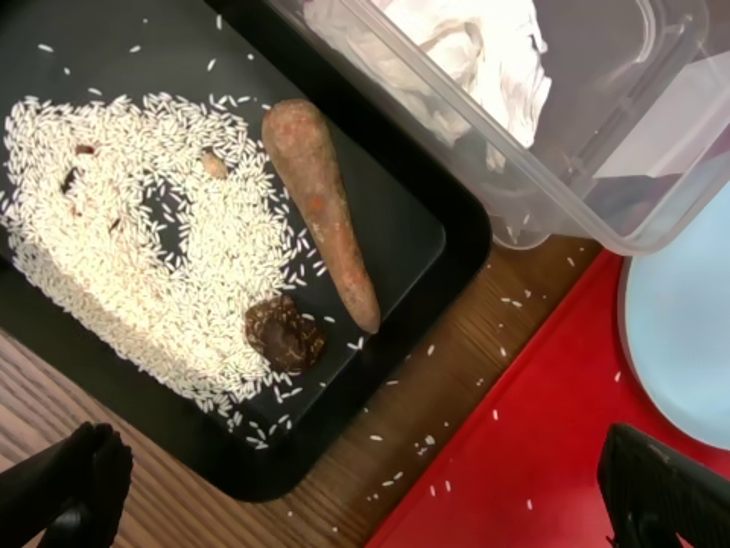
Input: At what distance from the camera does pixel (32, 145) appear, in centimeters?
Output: I'd estimate 24.5 cm.
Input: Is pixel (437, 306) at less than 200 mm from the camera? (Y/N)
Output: N
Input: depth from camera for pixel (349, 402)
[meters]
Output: It's about 0.253 m away.
